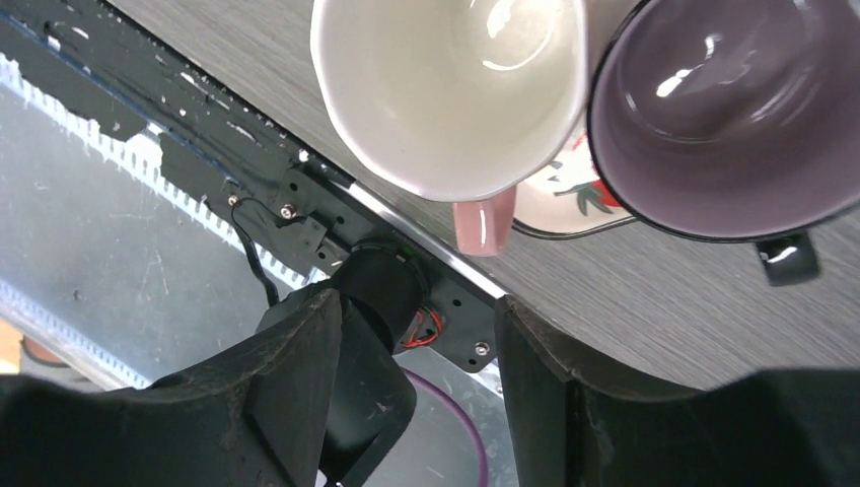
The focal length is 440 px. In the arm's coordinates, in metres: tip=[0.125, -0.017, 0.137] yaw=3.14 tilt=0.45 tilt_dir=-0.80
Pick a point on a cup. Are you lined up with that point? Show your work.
Cup: pixel (422, 90)
Going straight down, the gripper lands at: (492, 165)
Offset right in the image ≈ -0.008 m
Offset up in the image ≈ 0.062 m
Image right, in the arm's axes = (cos(yaw), sin(yaw)) = (cos(3.14), sin(3.14)) = (-1.000, 0.002)
Image up, in the arm's axes = (-sin(yaw), cos(yaw)) = (-0.002, -1.000)
Move = offset right × image right + offset up × image up = -0.008 × (-1.000, 0.002) + 0.062 × (-0.002, -1.000) = (0.008, -0.062) m
Goal = tip + move = (0.125, -0.017) + (0.008, -0.062) = (0.133, -0.079) m
Length of the move = √(0.008² + (-0.062)²) = 0.063 m
Lined up (within 0.02 m)? 0.063 ≥ 0.02, so no
